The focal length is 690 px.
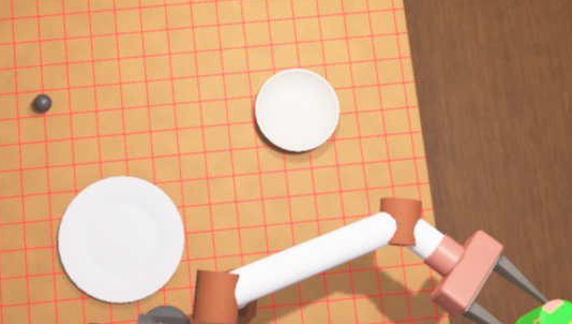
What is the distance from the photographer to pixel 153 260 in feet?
4.80

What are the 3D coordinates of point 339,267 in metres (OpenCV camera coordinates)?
(0.114, 0.228, 1.509)

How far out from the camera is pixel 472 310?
1.16 meters

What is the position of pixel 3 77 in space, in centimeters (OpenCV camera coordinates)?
(-62.7, -18.8, 149.1)

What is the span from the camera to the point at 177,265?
1.46 metres

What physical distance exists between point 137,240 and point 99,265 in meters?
0.10

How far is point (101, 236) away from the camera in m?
1.46

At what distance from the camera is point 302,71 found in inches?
60.06

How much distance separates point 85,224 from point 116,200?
0.08 metres

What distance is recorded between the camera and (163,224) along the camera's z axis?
1.47 metres

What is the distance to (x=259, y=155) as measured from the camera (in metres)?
1.53

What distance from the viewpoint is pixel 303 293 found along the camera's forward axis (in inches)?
58.74

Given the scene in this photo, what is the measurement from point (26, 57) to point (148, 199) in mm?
424

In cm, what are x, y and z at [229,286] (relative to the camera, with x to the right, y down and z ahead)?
(-8.7, 19.4, 106.8)

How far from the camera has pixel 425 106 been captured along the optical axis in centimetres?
228.9
